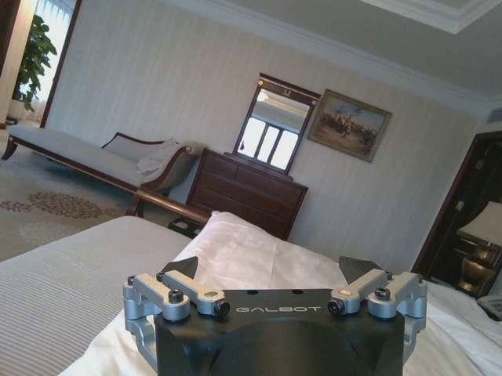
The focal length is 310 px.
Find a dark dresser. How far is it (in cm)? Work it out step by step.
Position in the image: (229, 184)
Edge pixels: (196, 175), (297, 212)
Apparent size = √((297 - 196)² + (212 - 175)²) = 108 px
Physical size ≈ 114.0 cm
Depth = focal length × physical size / apparent size = 310 × 114.0 / 108 = 327.2 cm
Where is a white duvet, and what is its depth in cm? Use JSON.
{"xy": [459, 342], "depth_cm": 114.5}
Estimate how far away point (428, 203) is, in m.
3.585
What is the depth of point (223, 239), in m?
1.350
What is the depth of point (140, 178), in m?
3.058
